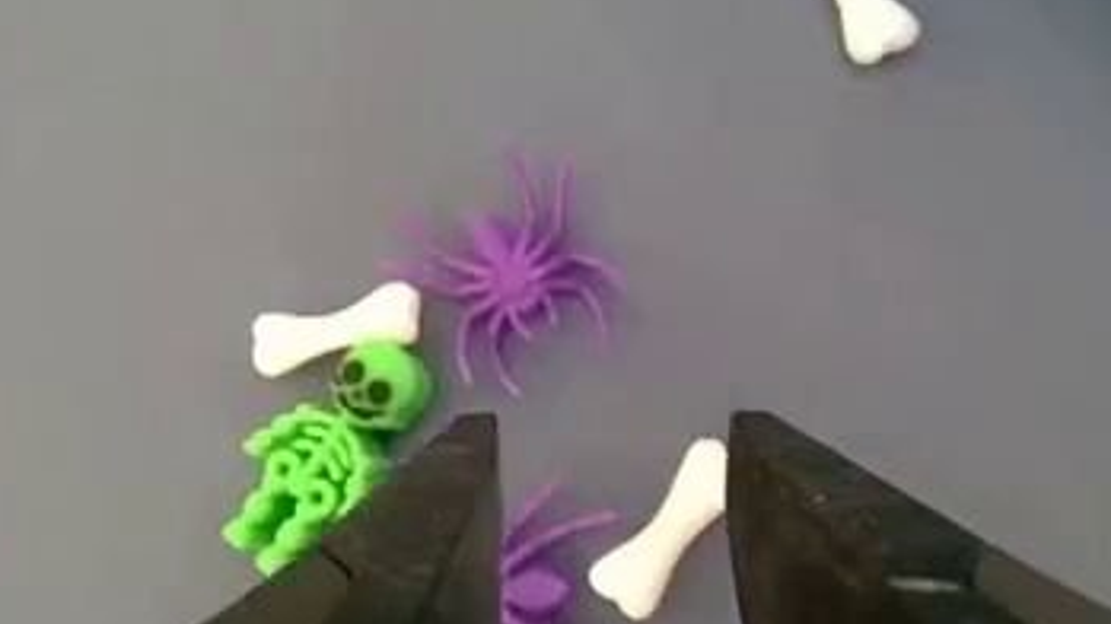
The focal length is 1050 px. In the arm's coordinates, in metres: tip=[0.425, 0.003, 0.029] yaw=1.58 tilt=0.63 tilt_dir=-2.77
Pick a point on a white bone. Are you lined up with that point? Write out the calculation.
White bone: pixel (660, 530)
Going straight down, the gripper lands at: (664, 476)
Gap right in the image ≈ 0.000 m
Gap up in the image ≈ -0.007 m
Image right, in the arm's axes = (cos(yaw), sin(yaw)) = (cos(1.58), sin(1.58)) = (-0.009, 1.000)
Image up, in the arm's axes = (-sin(yaw), cos(yaw)) = (-1.000, -0.009)
Move = gap right × image right + gap up × image up = 0.000 × (-0.009, 1.000) + (-0.007) × (-1.000, -0.009) = (0.007, 0.000) m
New position = tip + move = (0.425, 0.003) + (0.007, 0.000) = (0.432, 0.003) m
Length of the move = √(0.007² + 0.000²) = 0.007 m
Lined up (within 0.02 m)? 0.007 < 0.02, so yes
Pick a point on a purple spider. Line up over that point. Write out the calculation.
Purple spider: pixel (542, 587)
Going straight down, the gripper lands at: (664, 476)
Gap right in the image ≈ -0.016 m
Gap up in the image ≈ -0.015 m
Image right, in the arm's axes = (cos(yaw), sin(yaw)) = (cos(1.58), sin(1.58)) = (-0.009, 1.000)
Image up, in the arm's axes = (-sin(yaw), cos(yaw)) = (-1.000, -0.009)
Move = gap right × image right + gap up × image up = -0.016 × (-0.009, 1.000) + (-0.015) × (-1.000, -0.009) = (0.015, -0.016) m
New position = tip + move = (0.425, 0.003) + (0.015, -0.016) = (0.440, -0.013) m
Length of the move = √(0.015² + (-0.016)²) = 0.022 m
Lined up already (within 0.02 m)? 0.022 ≥ 0.02, so no
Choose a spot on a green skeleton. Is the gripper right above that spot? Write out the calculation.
Green skeleton: pixel (316, 460)
Going straight down, the gripper lands at: (664, 476)
Gap right in the image ≈ -0.045 m
Gap up in the image ≈ 0.001 m
Image right, in the arm's axes = (cos(yaw), sin(yaw)) = (cos(1.58), sin(1.58)) = (-0.009, 1.000)
Image up, in the arm's axes = (-sin(yaw), cos(yaw)) = (-1.000, -0.009)
Move = gap right × image right + gap up × image up = -0.045 × (-0.009, 1.000) + 0.001 × (-1.000, -0.009) = (-0.001, -0.045) m
New position = tip + move = (0.425, 0.003) + (-0.001, -0.045) = (0.424, -0.042) m
Length of the move = √((-0.001)² + (-0.045)²) = 0.045 m
Lined up (within 0.02 m)? 0.045 ≥ 0.02, so no
